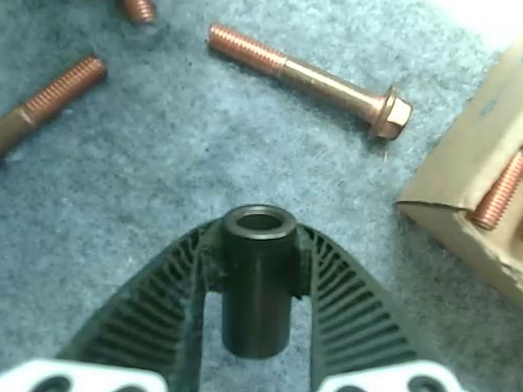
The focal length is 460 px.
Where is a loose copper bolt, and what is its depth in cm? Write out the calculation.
Position in the image: (307, 80)
Opposite edges: (216, 23), (406, 124)
Apparent size = sqrt((406 - 216)^2 + (124 - 23)^2) = 215 px
Real size ≈ 7.4 cm
Distance = focal length * real size / apparent size = 460 * 7.4 / 215 = 15.8 cm
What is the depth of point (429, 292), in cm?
16.1
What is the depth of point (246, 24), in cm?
16.4
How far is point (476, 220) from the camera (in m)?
0.155
